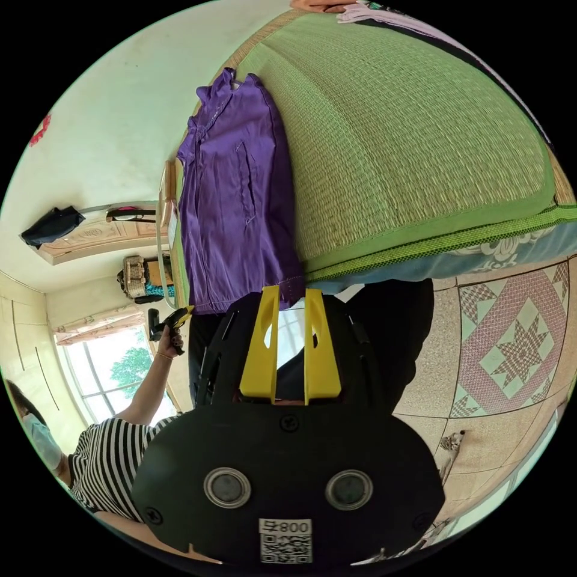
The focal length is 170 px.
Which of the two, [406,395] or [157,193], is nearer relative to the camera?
[406,395]

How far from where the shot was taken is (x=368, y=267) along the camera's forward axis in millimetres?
133

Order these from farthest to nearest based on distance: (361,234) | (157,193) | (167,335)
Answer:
(157,193) → (167,335) → (361,234)

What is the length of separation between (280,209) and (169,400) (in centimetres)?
421.1

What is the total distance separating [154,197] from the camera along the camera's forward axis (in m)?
1.027

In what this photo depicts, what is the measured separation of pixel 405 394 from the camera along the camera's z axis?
2.040 ft

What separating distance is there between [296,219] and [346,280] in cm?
9.0

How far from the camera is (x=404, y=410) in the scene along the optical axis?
0.629 metres

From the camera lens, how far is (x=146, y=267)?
2033 mm

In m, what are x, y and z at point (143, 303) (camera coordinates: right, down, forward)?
(-2.689, 0.137, 2.367)

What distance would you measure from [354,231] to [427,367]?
0.749 meters

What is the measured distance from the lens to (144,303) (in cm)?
242.3

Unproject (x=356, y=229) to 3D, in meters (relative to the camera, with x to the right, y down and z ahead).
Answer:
(0.056, -0.058, 0.136)

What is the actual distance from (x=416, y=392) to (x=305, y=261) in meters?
0.841

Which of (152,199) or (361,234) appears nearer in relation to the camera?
(361,234)

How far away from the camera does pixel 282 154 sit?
0.168 meters

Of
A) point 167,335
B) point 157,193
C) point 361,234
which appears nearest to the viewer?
point 361,234

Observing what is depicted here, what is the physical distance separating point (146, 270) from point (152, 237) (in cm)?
56.8

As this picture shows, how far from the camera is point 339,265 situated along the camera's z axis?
0.151 m

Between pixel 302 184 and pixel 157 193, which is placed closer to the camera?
pixel 302 184

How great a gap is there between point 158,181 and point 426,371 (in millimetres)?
2032

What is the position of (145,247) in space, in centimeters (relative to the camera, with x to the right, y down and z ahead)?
(-208.7, -67.7, 181.5)

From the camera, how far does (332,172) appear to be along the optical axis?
0.456 ft
